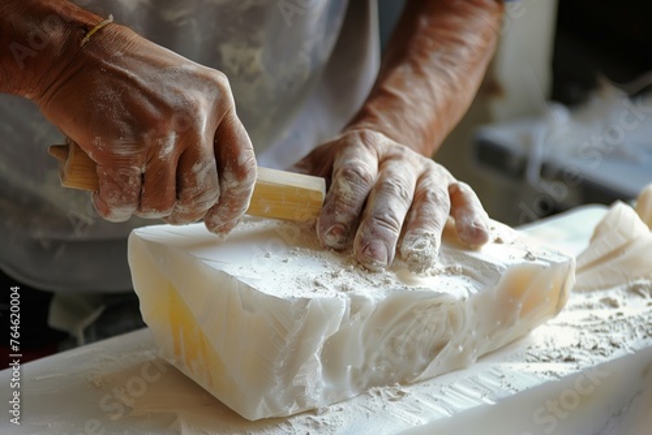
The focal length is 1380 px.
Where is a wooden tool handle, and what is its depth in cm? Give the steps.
Position in the image: (264, 198)
Endpoints: (50, 151), (321, 201)
Size in the image = sqrt((321 - 50)^2 + (201 - 151)^2) = 276 px
Real size ≈ 16.1 cm
Depth = focal length * real size / size in the image = 1380 * 16.1 / 276 = 80.5 cm
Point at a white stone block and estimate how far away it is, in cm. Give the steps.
Position in the image: (329, 313)
Endpoints: (145, 313), (560, 309)
Size in the image = sqrt((560 - 145)^2 + (313 - 309)^2) = 415 px
Real size ≈ 23.9 cm
Depth = focal length * real size / size in the image = 1380 * 23.9 / 415 = 79.5 cm
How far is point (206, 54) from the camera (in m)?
0.922
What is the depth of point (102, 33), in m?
0.737
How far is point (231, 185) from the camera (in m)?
0.756
